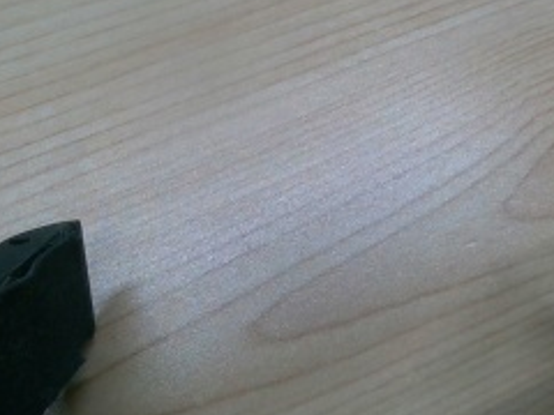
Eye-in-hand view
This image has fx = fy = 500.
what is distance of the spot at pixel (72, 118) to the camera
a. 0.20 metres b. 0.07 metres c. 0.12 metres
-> c.
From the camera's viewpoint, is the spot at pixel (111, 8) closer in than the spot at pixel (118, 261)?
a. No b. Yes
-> a.
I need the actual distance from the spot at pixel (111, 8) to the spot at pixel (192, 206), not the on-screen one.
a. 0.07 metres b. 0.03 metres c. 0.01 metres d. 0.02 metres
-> a.
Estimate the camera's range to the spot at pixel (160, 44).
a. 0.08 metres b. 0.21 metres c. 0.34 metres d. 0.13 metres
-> d.
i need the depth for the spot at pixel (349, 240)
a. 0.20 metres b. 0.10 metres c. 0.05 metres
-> b.
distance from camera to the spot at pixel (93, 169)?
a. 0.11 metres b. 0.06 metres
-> a.
